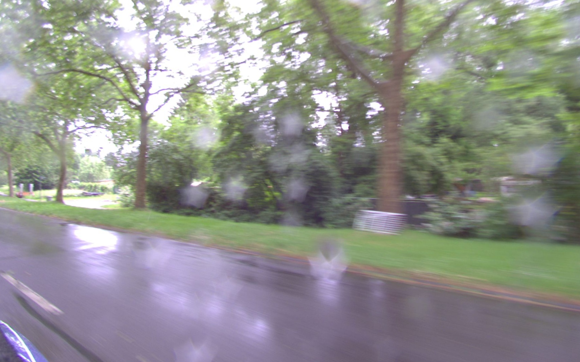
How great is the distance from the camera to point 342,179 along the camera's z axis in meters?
18.1

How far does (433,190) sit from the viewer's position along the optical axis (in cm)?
2060

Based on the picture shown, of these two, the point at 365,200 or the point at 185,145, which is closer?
the point at 365,200

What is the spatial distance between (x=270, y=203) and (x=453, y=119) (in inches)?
639

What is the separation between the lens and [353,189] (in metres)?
20.2

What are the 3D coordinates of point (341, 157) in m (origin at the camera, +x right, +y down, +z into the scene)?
(3.28, -1.46, 21.48)

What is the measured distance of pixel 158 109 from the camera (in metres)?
18.4

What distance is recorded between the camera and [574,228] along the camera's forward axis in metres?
10.1

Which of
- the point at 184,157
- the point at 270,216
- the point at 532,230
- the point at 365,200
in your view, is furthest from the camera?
the point at 184,157

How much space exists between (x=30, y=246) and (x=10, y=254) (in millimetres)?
1093

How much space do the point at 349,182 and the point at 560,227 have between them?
38.1 ft

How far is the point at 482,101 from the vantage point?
1006 inches

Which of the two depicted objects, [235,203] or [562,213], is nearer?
[562,213]

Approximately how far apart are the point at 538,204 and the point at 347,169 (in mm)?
10893

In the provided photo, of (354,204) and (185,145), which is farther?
(185,145)

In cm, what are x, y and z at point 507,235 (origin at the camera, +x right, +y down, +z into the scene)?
(733, 179, 1131)

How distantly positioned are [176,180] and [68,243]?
15650mm

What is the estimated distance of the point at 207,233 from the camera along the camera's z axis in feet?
29.7

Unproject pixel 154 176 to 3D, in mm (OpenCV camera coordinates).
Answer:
(-11841, -376, 29625)

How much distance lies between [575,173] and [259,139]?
15032 millimetres

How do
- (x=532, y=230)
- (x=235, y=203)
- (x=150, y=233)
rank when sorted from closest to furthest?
(x=150, y=233) < (x=532, y=230) < (x=235, y=203)

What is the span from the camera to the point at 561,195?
444 inches

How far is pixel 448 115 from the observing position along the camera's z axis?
26296 mm
